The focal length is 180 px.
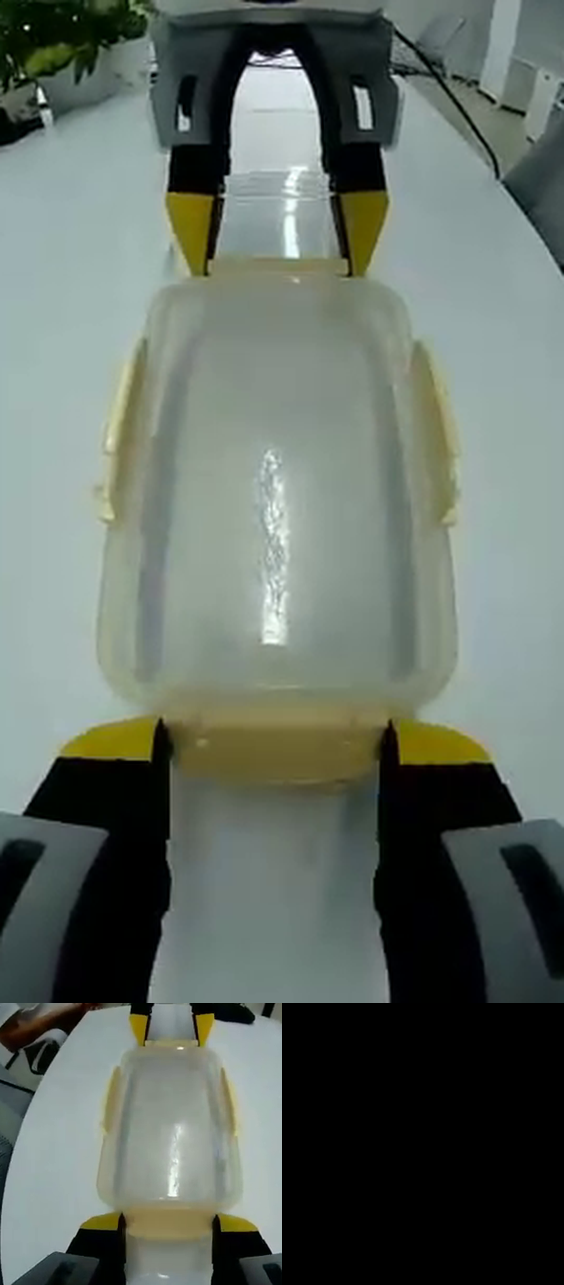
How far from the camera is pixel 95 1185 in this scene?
0.177 metres

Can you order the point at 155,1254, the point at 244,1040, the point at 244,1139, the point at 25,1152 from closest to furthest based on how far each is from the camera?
the point at 155,1254, the point at 244,1139, the point at 25,1152, the point at 244,1040

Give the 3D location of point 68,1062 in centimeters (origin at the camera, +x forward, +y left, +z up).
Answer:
(26.4, 12.4, 13.1)

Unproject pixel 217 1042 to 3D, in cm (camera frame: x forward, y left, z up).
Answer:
(23.9, -11.7, 16.3)

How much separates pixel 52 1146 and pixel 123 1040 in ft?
0.653

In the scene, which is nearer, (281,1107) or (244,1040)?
(281,1107)

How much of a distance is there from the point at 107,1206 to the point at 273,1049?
350mm

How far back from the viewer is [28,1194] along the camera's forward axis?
0.184 m

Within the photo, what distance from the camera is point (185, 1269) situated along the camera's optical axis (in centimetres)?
13.4

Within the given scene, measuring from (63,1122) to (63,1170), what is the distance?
0.063 metres

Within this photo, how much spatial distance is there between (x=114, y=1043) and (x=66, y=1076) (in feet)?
0.313

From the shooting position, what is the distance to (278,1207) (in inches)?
5.40

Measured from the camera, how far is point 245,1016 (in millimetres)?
249

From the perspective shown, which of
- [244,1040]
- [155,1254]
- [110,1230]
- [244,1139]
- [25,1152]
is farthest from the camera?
[244,1040]

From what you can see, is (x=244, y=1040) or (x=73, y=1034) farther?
(x=73, y=1034)

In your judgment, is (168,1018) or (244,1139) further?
(168,1018)

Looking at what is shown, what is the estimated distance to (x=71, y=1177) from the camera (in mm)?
185

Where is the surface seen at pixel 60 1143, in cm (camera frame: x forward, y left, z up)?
(20.3, 9.6, 0.0)

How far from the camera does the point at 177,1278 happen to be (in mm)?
131

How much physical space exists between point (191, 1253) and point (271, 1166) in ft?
0.395

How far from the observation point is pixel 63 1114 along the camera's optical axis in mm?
220

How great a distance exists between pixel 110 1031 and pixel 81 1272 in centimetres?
34.6

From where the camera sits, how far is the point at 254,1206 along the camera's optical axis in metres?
0.144
